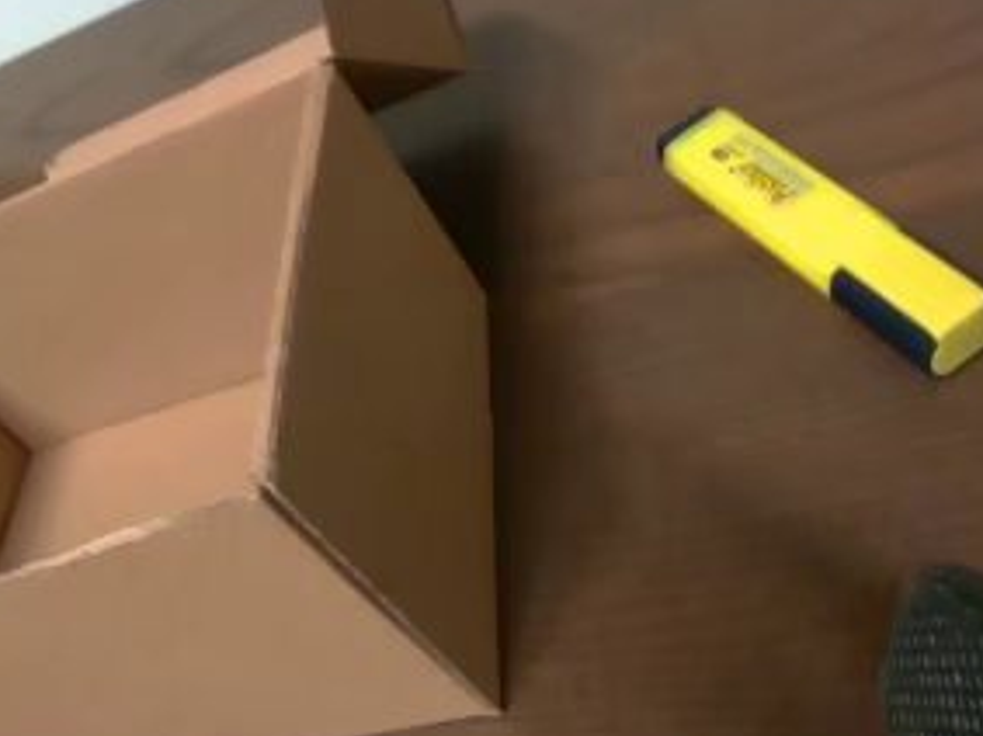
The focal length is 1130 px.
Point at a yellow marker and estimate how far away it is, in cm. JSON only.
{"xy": [929, 310], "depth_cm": 25.0}
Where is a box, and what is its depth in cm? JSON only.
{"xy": [112, 466], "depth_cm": 39.2}
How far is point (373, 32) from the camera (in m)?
0.330
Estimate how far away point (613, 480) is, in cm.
28.1
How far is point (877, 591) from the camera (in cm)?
23.0
